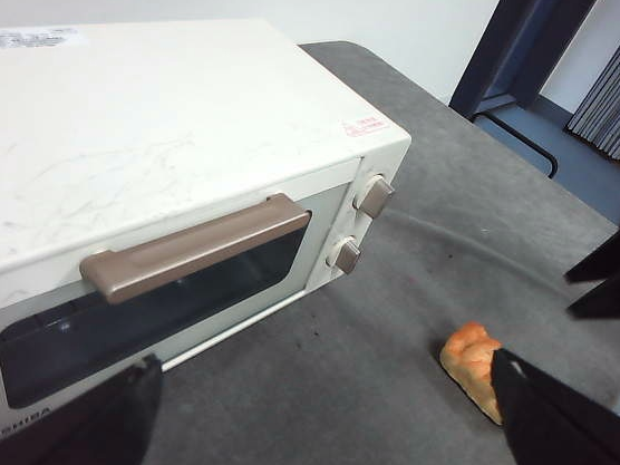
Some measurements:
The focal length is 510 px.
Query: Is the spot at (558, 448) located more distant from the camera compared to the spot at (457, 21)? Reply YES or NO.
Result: NO
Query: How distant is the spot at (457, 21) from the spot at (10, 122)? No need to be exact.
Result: Looks like 51 inches.
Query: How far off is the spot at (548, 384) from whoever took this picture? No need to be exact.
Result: 4 inches or so.
